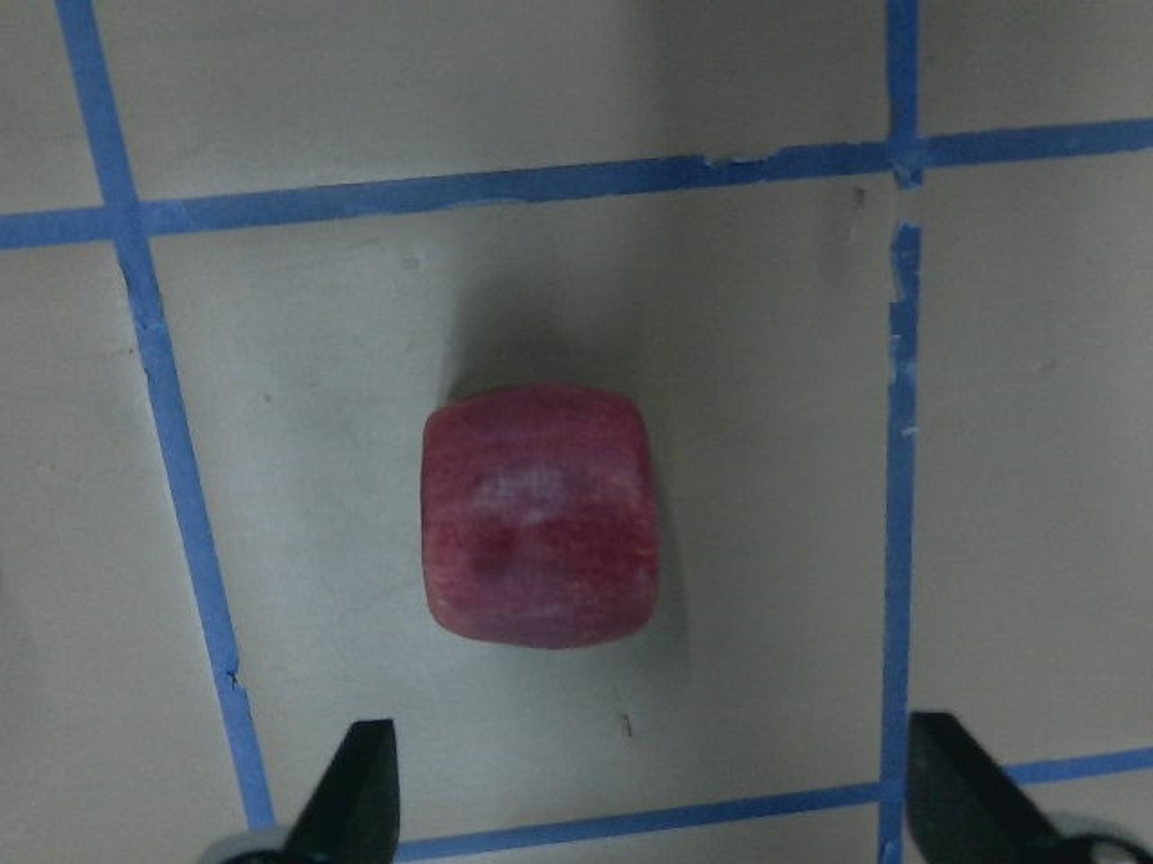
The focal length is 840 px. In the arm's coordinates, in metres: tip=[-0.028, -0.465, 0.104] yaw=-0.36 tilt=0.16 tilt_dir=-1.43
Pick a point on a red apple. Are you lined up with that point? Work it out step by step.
Red apple: pixel (537, 508)
Where the gripper would land: (612, 596)
Gap right in the image ≈ -0.018 m
Gap up in the image ≈ 0.025 m
Image right, in the arm's axes = (cos(yaw), sin(yaw)) = (cos(-0.36), sin(-0.36)) = (0.936, -0.352)
Image up, in the arm's axes = (-sin(yaw), cos(yaw)) = (0.352, 0.936)
Move = gap right · image right + gap up · image up = -0.018 · (0.936, -0.352) + 0.025 · (0.352, 0.936) = (-0.008, 0.030) m
New position = tip + move = (-0.028, -0.465) + (-0.008, 0.030) = (-0.036, -0.435) m
Distance to move = √((-0.008)² + 0.030²) = 0.031 m
Lined up (within 0.02 m)? 0.031 ≥ 0.02, so no
